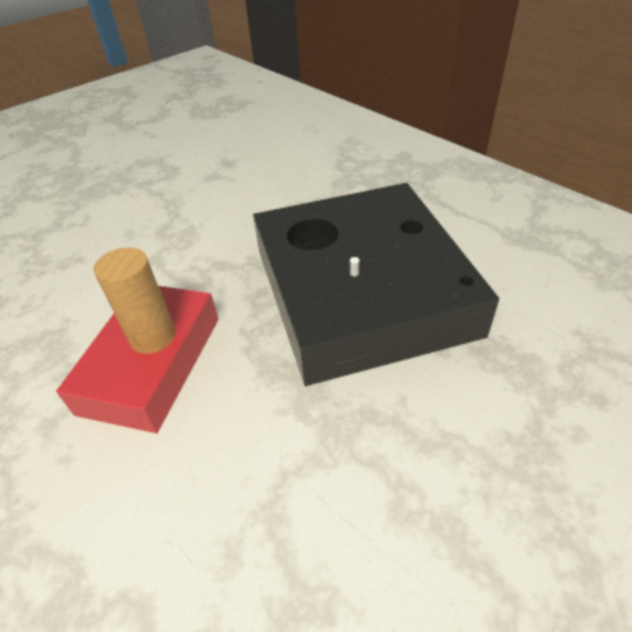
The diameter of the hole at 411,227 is 15 mm.
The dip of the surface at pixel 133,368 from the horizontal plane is 0°.
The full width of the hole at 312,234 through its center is 34 mm.
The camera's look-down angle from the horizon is 46°.
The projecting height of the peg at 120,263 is 53 mm.
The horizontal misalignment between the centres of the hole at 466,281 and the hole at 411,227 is 59 mm.
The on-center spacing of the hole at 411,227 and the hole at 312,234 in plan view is 64 mm.
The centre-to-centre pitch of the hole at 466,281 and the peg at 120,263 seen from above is 180 mm.
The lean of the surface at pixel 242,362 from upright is 90°.
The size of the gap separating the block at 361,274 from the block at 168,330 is 38 mm.
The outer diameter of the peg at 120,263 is 25 mm.
